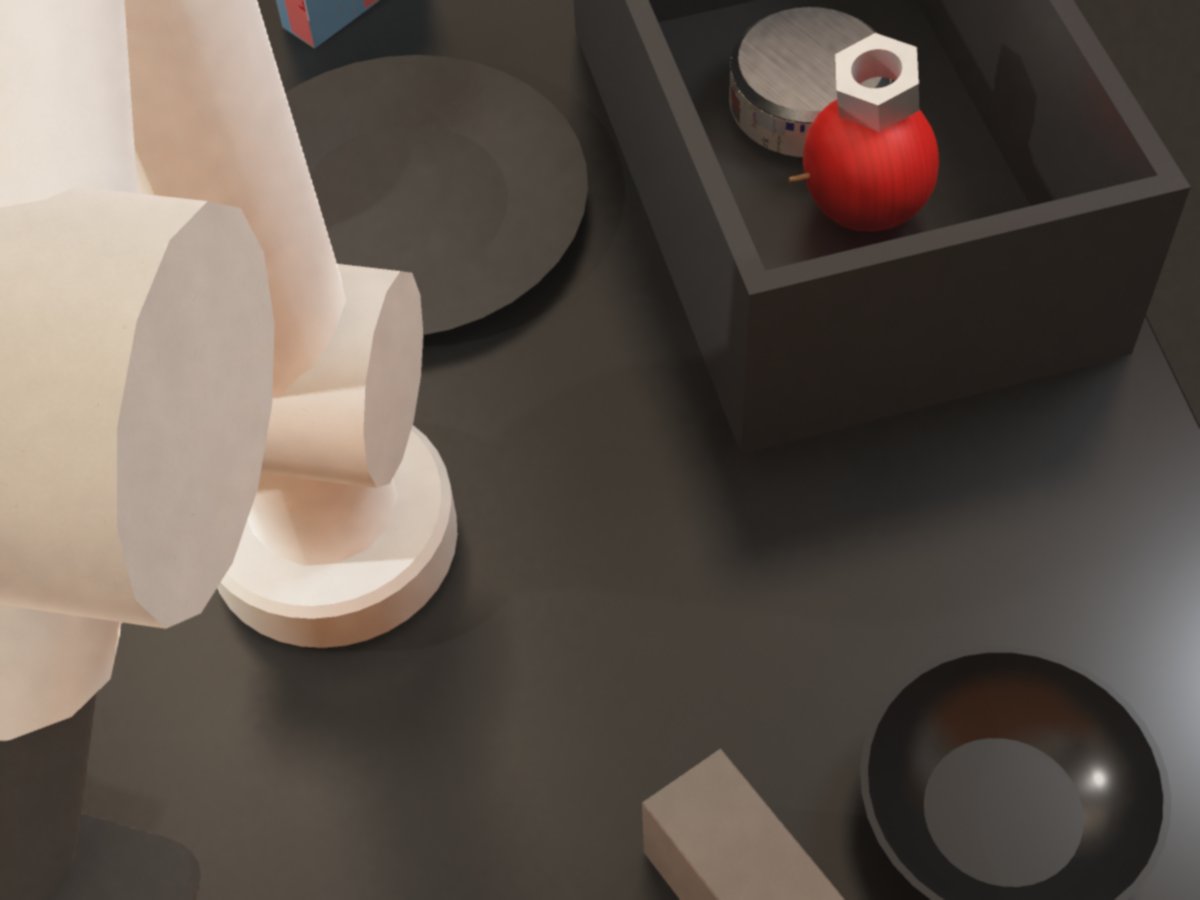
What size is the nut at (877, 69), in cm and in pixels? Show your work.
True span ≈ 4.8 cm
Edges: (877, 34), (877, 130)
Span in pixels = 130 - 34 = 96 px
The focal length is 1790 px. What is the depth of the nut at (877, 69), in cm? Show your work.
Depth = focal length × true span / span in pixels = 1790 × 4.8 / 96 = 89.5 cm
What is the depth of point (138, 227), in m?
0.338
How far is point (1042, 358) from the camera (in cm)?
85.1
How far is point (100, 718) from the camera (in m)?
0.781
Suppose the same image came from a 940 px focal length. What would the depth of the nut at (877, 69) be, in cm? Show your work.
Depth = focal length × true span / span in pixels = 940 × 4.8 / 96 = 47.0 cm
